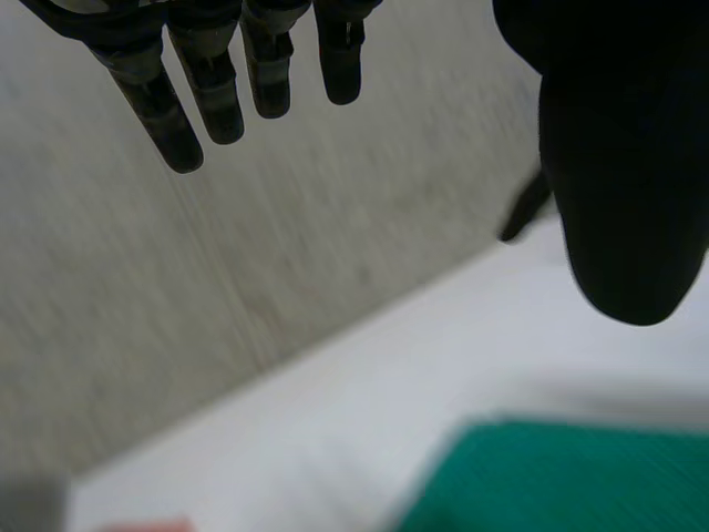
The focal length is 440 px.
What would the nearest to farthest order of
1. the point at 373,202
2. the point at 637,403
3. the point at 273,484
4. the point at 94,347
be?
1. the point at 637,403
2. the point at 273,484
3. the point at 94,347
4. the point at 373,202

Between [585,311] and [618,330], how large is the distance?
59 mm

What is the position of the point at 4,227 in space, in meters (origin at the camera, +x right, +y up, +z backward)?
(-0.433, 0.052, -0.532)

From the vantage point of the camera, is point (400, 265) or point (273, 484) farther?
point (400, 265)

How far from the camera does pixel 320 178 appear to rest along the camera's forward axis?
27.93 inches

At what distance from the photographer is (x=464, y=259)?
83.6cm

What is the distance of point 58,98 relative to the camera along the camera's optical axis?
556mm

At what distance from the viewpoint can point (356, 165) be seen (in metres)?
0.737

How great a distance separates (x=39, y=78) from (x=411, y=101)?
55.8cm

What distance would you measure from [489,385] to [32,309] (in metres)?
0.553

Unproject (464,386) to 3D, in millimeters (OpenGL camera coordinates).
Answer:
(101, -108, -402)

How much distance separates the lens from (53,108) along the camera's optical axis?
0.553m

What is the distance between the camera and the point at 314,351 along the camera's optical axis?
69.3cm

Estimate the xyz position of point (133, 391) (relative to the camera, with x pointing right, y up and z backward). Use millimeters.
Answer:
(-305, -168, -594)

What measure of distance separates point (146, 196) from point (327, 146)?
0.287 meters

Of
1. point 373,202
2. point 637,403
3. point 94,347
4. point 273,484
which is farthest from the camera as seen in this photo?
point 373,202

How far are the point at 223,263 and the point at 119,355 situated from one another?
0.612ft

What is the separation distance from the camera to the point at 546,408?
326 millimetres

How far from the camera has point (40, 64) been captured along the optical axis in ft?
1.796

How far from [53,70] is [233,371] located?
0.468 m

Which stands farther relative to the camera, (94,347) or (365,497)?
(94,347)

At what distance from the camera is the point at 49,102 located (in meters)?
0.552
